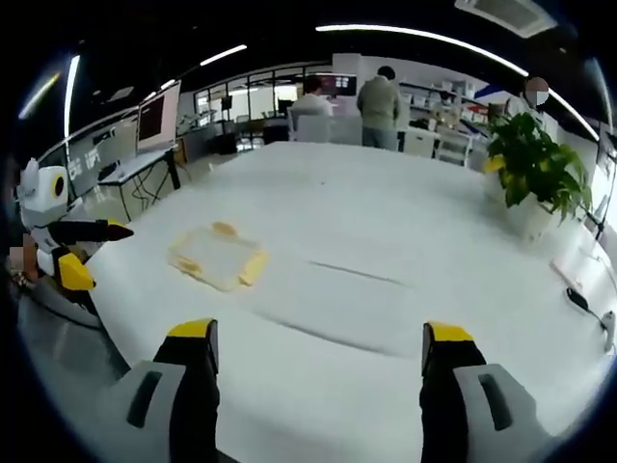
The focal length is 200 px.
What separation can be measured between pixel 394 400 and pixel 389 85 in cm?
283.1

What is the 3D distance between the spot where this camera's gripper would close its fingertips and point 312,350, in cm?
9.6

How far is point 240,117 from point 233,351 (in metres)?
5.537

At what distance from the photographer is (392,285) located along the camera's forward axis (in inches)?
10.44

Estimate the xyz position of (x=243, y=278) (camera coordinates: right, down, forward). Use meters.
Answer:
(-0.104, 0.062, 0.275)

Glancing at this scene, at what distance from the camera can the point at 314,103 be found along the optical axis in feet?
6.554

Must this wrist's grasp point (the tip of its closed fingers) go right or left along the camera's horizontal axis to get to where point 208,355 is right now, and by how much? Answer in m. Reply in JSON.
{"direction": "left", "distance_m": 0.059}

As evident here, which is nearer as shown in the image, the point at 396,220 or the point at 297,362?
the point at 297,362

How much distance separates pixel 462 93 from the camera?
3207 millimetres

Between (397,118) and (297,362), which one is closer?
(297,362)

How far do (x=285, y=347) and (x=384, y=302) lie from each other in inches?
5.26

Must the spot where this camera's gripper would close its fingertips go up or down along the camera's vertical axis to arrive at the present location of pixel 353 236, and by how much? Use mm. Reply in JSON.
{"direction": "up", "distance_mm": 52}

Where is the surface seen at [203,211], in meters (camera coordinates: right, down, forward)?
(-0.275, -0.057, 0.447)

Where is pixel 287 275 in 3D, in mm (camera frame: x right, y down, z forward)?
(-40, 58, 285)

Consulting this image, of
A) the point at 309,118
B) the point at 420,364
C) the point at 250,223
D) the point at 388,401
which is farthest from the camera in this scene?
the point at 309,118

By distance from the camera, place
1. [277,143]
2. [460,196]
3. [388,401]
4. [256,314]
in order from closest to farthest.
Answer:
1. [388,401]
2. [256,314]
3. [460,196]
4. [277,143]

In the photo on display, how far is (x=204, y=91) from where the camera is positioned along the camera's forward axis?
410.5 cm

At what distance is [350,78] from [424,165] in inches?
131.93

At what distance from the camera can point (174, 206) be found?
0.486 meters

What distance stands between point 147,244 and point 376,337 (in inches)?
18.84

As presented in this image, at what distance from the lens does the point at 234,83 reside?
399.2 cm

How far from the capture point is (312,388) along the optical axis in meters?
0.158

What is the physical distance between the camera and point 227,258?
313mm

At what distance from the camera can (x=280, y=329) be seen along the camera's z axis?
215 mm

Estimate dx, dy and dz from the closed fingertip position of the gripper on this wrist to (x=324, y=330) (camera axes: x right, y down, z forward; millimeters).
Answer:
(-2, 53, 87)

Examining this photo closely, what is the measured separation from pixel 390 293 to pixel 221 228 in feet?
0.987

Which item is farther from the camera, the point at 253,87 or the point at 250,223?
the point at 253,87
